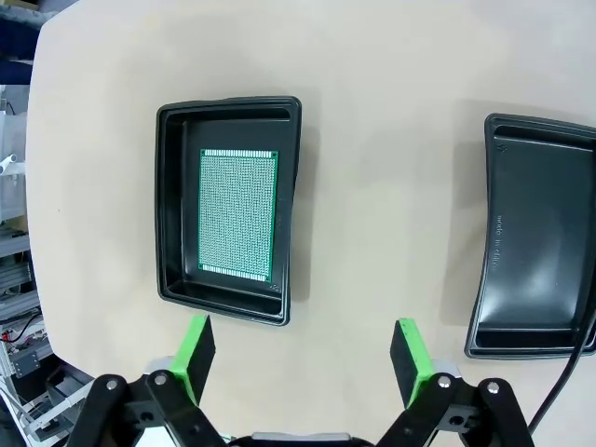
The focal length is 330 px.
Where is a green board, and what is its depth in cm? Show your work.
Pixel: (237, 214)
Edges: (234, 275), (239, 150)
Span in the image = √((239 − 234)² + (275 − 150)²) = 125 px
Actual span ≈ 11.9 cm
Depth = focal length × actual span ÷ span in the image = 330 × 11.9 ÷ 125 = 31.4 cm
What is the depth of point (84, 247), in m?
0.38
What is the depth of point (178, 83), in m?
0.30
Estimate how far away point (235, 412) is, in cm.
35.1
